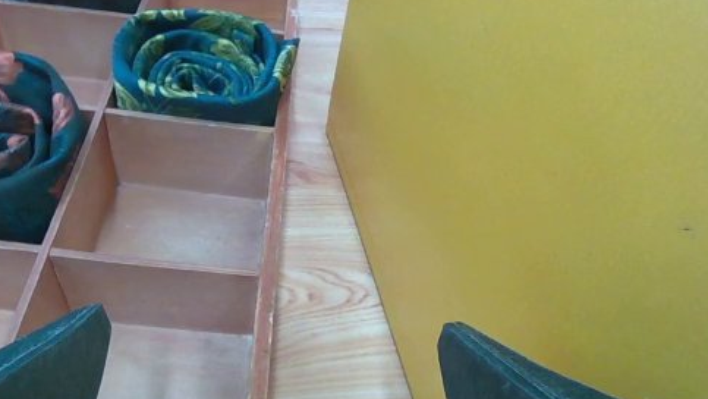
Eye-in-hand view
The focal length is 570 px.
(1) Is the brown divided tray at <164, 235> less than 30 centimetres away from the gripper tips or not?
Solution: Yes.
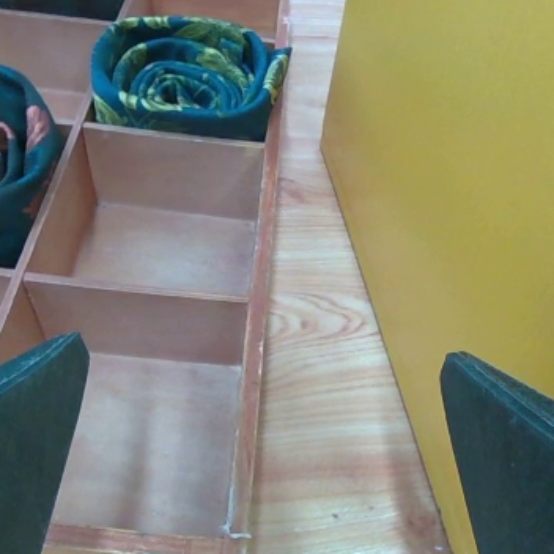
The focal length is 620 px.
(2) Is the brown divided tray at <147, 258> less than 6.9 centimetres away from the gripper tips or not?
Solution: No.
